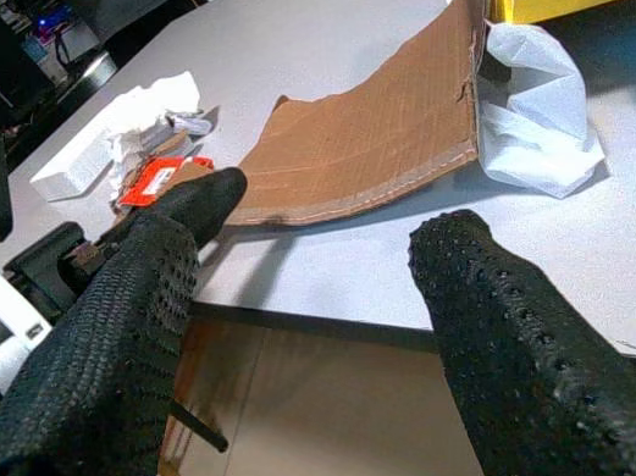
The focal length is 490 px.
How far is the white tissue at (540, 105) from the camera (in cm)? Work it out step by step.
Real span ≈ 5.9 cm
Opposite edges: (539, 29), (542, 191)
Apparent span = √((542 - 539)² + (191 - 29)²) = 162 px
Depth = focal length × real span / apparent span = 490 × 5.9 / 162 = 17.8 cm
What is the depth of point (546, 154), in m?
0.189
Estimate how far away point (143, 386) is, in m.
0.068
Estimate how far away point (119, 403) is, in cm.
6.2
